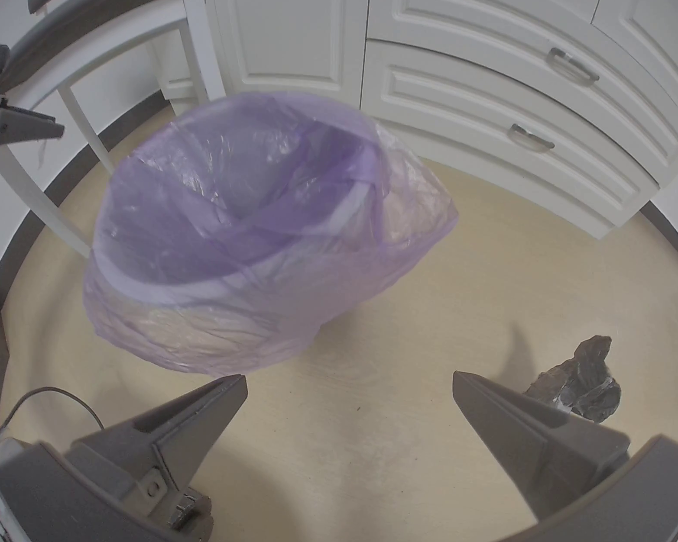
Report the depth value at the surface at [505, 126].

359 millimeters

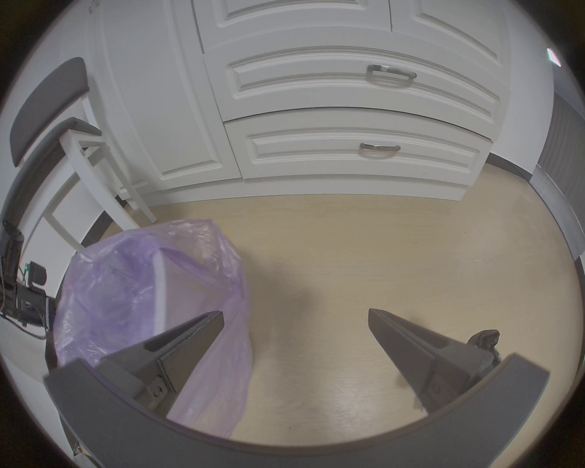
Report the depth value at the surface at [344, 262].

348 millimeters

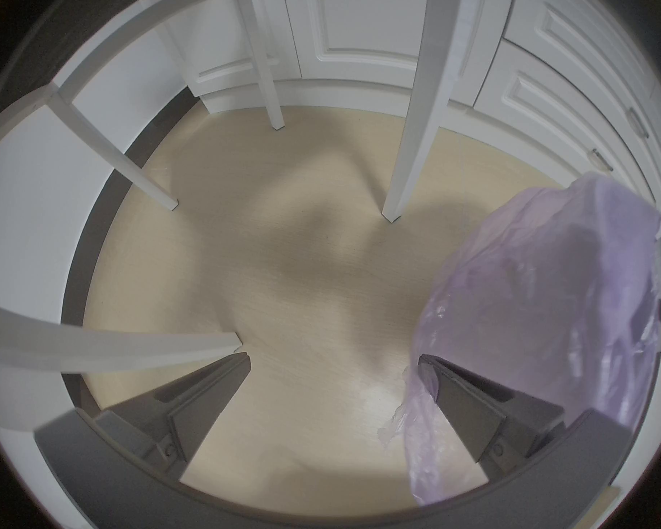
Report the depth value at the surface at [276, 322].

271 millimeters

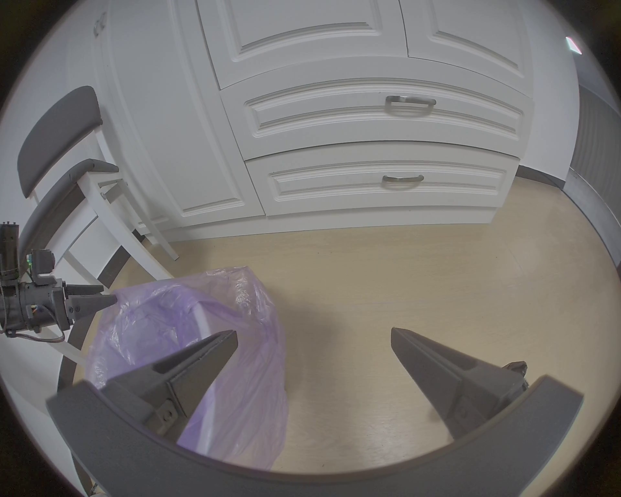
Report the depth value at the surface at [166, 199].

494 millimeters

